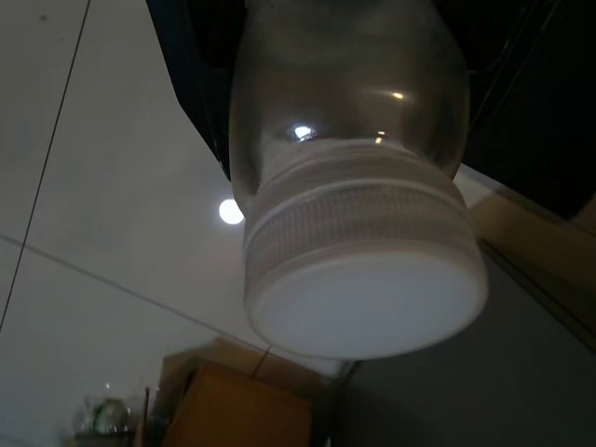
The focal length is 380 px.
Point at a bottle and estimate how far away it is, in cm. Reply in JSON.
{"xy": [363, 69], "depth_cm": 6.5}
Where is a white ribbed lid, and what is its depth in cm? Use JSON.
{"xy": [365, 269], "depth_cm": 5.8}
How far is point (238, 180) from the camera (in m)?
0.076
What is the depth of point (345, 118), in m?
0.064
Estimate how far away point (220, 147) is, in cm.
7.9
